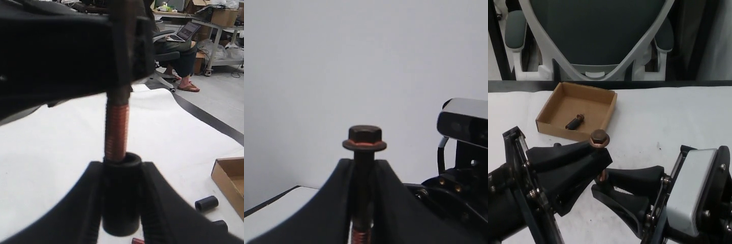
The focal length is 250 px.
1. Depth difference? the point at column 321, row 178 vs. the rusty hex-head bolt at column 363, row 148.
~75.9 cm
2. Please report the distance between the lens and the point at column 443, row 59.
~62.5 cm
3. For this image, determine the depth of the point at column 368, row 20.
~66.7 cm
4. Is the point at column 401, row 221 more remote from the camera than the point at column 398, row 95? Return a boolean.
false
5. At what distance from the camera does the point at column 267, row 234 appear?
~6.2 cm
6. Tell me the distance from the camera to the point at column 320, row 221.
~6.9 cm
